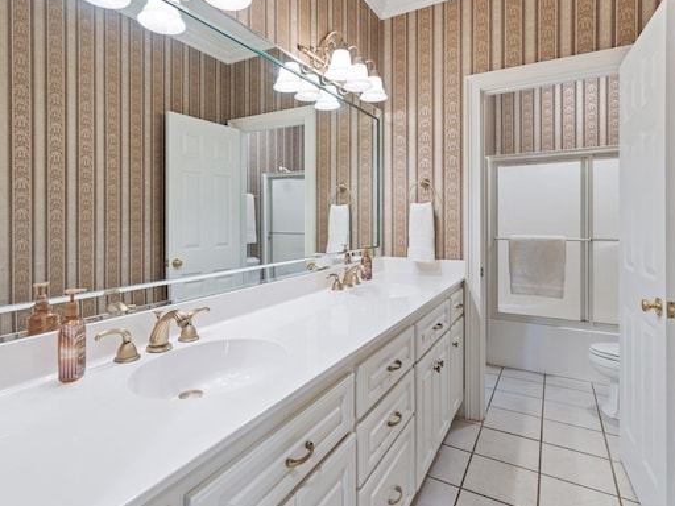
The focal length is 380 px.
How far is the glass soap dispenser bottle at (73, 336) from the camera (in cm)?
85.0
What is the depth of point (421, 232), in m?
2.30
